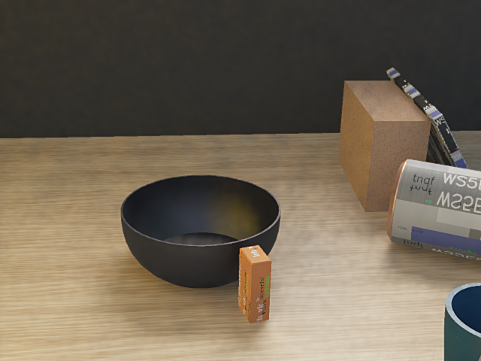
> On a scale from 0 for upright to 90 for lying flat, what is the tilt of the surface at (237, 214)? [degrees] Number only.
28
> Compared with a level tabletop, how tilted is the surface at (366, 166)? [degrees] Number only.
89
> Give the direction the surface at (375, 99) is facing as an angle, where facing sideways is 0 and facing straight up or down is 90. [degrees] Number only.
90
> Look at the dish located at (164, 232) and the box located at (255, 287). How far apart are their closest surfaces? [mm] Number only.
6
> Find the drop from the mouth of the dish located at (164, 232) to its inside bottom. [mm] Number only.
47
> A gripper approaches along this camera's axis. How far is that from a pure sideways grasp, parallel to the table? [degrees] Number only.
24
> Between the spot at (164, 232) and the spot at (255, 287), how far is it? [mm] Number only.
143
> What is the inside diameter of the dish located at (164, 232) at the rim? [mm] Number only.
125
